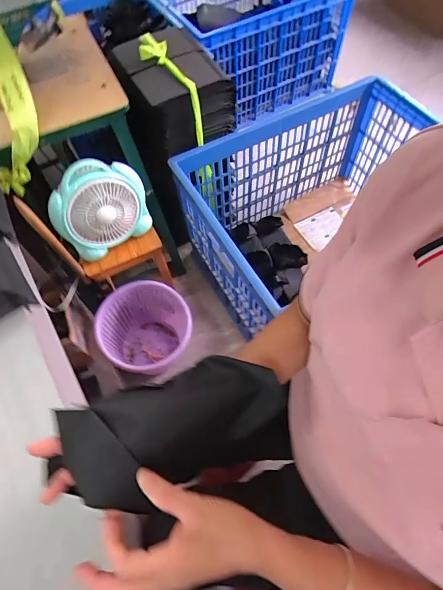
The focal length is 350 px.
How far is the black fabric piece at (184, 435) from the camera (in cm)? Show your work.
Edge pixels: (48, 475), (288, 391)
True size ~ 26.9 cm
Apparent size = sqrt((288 - 48)**2 + (475 - 391)**2) = 254 px
Distance from the camera = focal length * true size / apparent size = 350 * 26.9 / 254 = 37.1 cm
